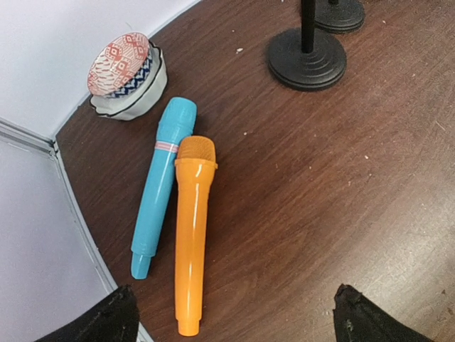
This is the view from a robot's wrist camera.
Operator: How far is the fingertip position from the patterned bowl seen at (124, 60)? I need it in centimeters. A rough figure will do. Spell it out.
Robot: Forty centimetres
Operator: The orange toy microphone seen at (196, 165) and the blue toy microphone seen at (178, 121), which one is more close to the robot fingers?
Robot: The orange toy microphone
